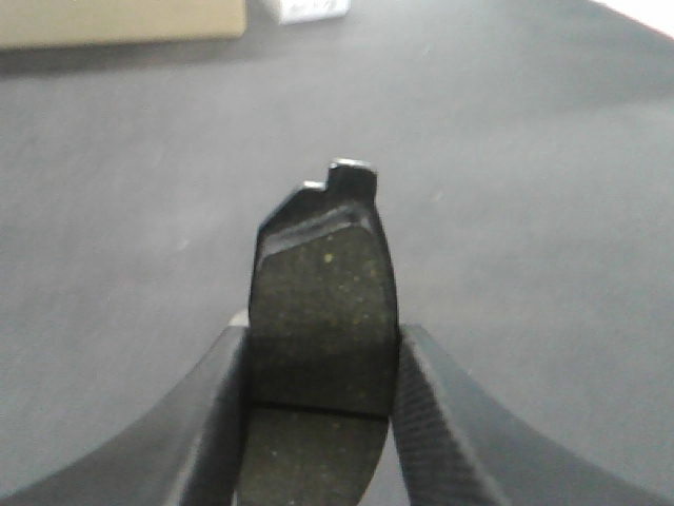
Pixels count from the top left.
> i need the depth for the spot at pixel (377, 164)
Give it in inches.
24.4 inches
> How far would I have to move to get from the spot at pixel (453, 435) to the spot at pixel (517, 309) in a straight line, in inches?
15.8 inches
> Straight-line distance, the spot at pixel (527, 195) to the spot at pixel (552, 232), in inches?
2.5 inches
> how far away is the spot at pixel (517, 309) from the camera in this shot
Give it in inches.
17.7 inches
> How far from the camera would you say the spot at pixel (476, 224) is, in inches?
21.1 inches
> what is distance of the spot at pixel (185, 260) to the camera
Give it in inches.
19.4 inches
> In three-dimensional space, how far apart are the spot at pixel (476, 224) and the spot at pixel (185, 260), in inches?
11.6 inches
